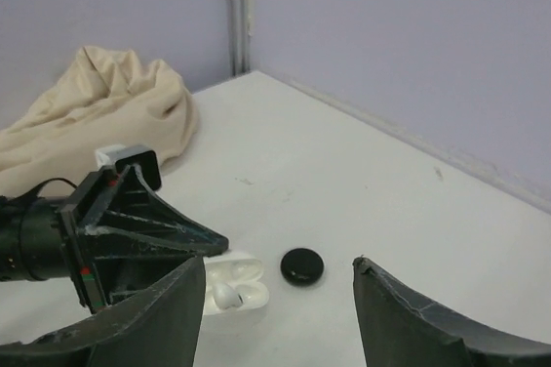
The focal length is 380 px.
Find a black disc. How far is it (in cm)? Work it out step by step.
Position in the image: (301, 265)
Endpoints: (281, 266), (323, 266)
Apparent size = 323 − 281 = 42 px
Real size ≈ 4.6 cm
Depth = focal length × real size / apparent size = 380 × 4.6 / 42 = 41.6 cm
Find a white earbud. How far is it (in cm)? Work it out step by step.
Position in the image: (226, 297)
Endpoints: (213, 295), (240, 295)
Apparent size = 240 − 213 = 27 px
Real size ≈ 1.6 cm
Depth = focal length × real size / apparent size = 380 × 1.6 / 27 = 22.5 cm
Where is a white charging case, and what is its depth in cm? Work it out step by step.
Position in the image: (237, 268)
Endpoints: (234, 332), (237, 251)
Apparent size = √((237 − 234)² + (332 − 251)²) = 81 px
Real size ≈ 4.9 cm
Depth = focal length × real size / apparent size = 380 × 4.9 / 81 = 23.0 cm
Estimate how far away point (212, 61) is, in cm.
78.9
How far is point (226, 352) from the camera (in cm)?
36.2
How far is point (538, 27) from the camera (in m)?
0.438
